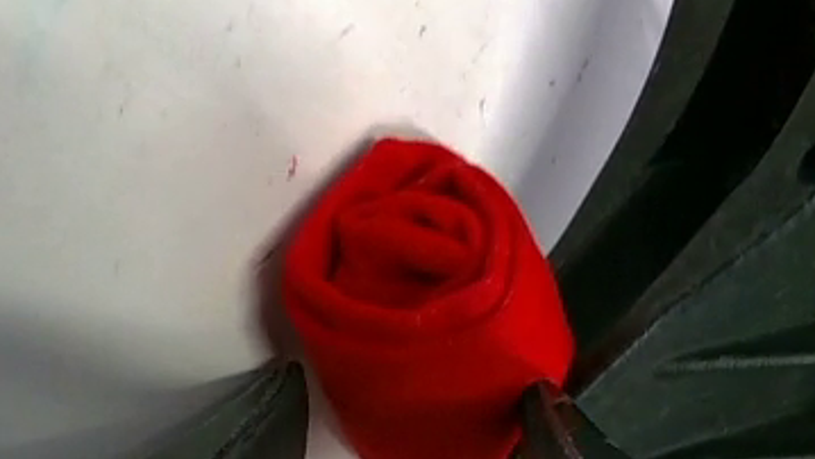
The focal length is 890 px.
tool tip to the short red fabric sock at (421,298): 2.1cm.
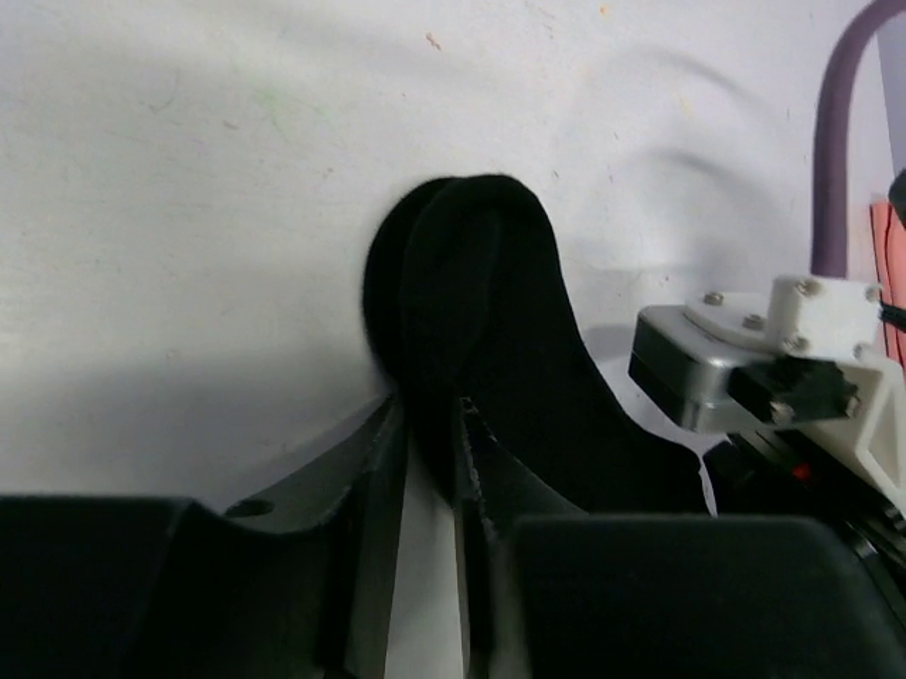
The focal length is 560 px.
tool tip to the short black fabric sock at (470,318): 3.2cm.
